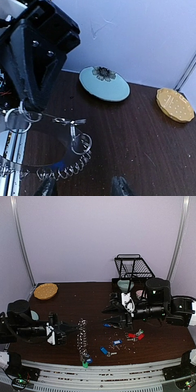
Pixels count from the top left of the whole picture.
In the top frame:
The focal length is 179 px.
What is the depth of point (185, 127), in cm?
61.1
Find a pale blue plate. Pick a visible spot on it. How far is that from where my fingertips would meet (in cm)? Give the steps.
Where the fingertips would meet: at (84, 185), depth ≈ 9.2 cm
Pale blue plate: at (105, 83), depth ≈ 68.1 cm
Forward = object depth - fingertip depth = 68.1 - 9.2 = 58.9 cm
Right of the fingertips ≈ 9.0 cm
Down from the fingertips ≈ -7.8 cm
Straight-line distance = √(forward² + right² + down²) = √(58.9² + 9.0² + (-7.8)²) = 60.1 cm
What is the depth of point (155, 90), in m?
0.752
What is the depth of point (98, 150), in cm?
45.4
